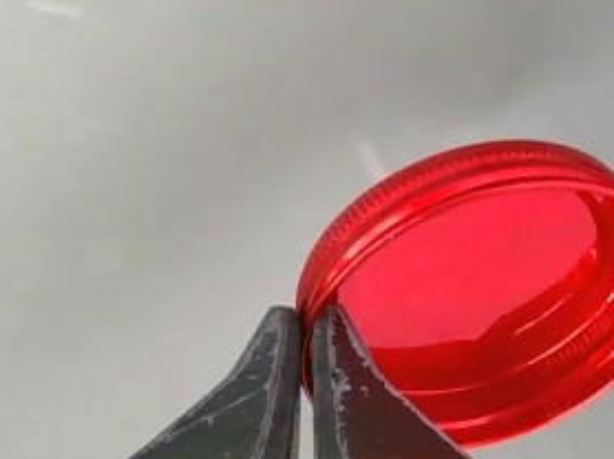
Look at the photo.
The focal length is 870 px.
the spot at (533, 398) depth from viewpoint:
17 cm
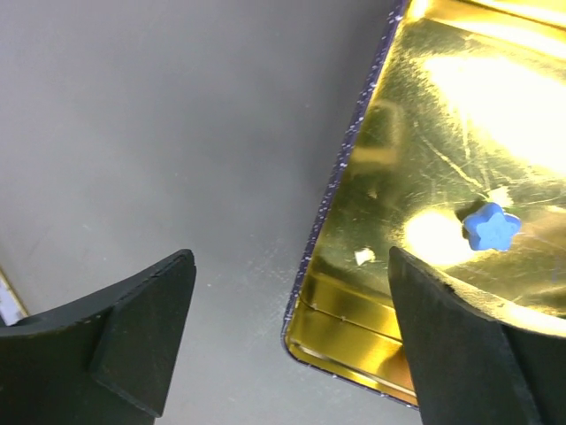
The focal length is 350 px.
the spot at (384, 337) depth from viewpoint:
19 cm
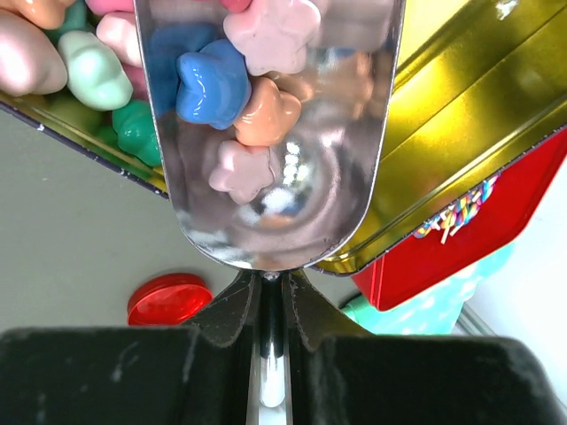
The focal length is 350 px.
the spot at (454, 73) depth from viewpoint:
18 cm
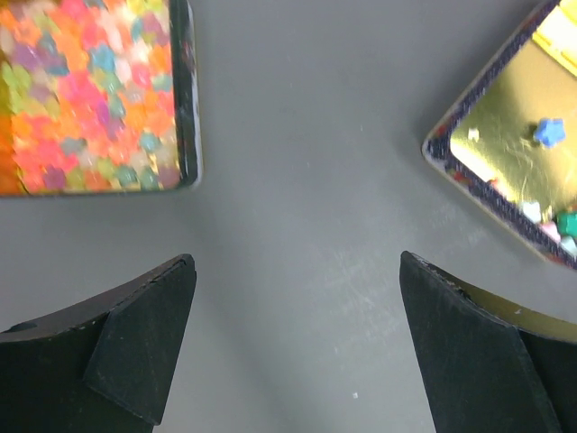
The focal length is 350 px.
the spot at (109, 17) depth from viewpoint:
30 cm
